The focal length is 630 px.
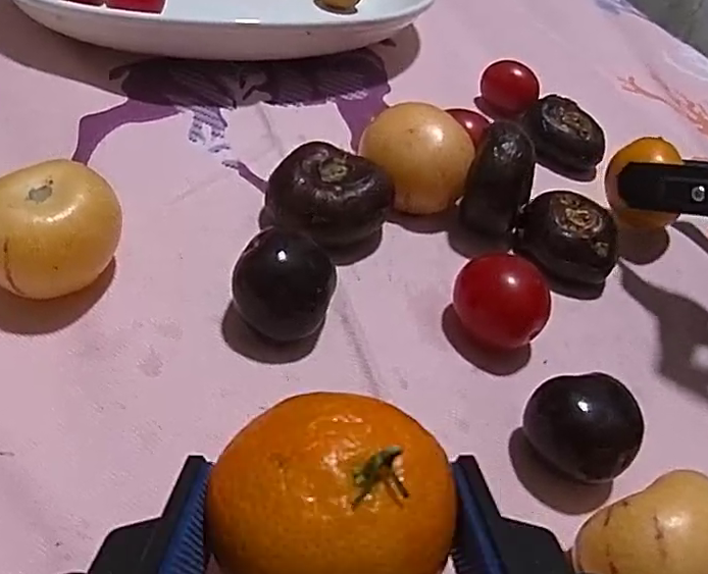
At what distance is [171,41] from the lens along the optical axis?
0.246 m

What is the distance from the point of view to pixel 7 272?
0.490 feet

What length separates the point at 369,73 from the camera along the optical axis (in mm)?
313

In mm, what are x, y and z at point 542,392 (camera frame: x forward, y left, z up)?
(159, -50, -27)

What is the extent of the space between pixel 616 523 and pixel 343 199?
12.7cm

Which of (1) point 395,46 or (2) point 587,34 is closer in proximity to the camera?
(1) point 395,46

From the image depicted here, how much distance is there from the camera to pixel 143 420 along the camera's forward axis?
0.487 ft

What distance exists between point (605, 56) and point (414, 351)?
0.360 meters

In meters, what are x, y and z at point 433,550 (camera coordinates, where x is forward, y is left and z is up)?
(0.099, -0.014, -0.044)

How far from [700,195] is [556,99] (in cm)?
11.1

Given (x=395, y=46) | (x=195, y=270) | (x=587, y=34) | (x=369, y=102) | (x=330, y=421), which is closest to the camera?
(x=330, y=421)

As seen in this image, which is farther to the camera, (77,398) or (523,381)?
(523,381)

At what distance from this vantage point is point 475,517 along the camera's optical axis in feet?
0.311

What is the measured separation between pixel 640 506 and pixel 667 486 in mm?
10

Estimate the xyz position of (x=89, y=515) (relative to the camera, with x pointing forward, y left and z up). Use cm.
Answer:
(12.5, 5.9, -5.1)

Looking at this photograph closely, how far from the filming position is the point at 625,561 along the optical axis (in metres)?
0.115

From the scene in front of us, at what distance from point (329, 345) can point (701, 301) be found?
16.5cm

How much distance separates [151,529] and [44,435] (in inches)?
2.58

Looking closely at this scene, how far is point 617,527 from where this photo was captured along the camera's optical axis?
0.397 ft

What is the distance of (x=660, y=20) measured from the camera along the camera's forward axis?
159.1 centimetres

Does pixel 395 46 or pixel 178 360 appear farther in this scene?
pixel 395 46

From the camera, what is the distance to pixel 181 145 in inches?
9.27

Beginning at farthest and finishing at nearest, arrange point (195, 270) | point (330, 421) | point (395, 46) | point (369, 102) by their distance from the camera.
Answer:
point (395, 46)
point (369, 102)
point (195, 270)
point (330, 421)
